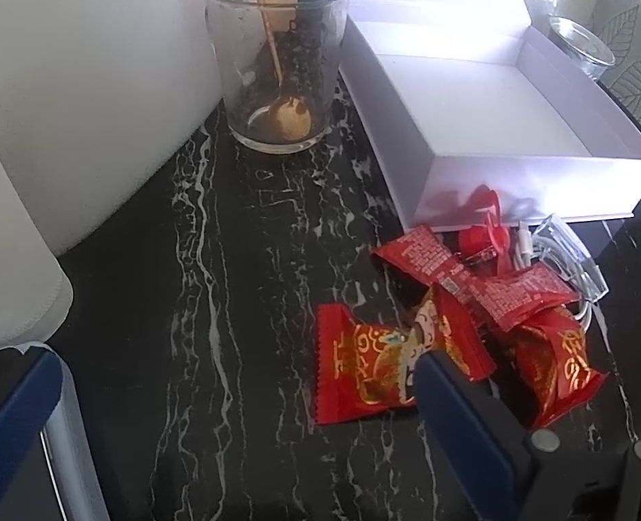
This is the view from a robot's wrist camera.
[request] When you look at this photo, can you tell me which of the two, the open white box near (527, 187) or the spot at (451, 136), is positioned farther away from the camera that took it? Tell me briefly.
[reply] The farther one is the spot at (451, 136).
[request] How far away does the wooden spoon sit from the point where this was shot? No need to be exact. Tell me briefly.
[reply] Roughly 251 millimetres from the viewpoint.
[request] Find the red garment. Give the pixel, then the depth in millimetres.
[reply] I can't spot any red garment.
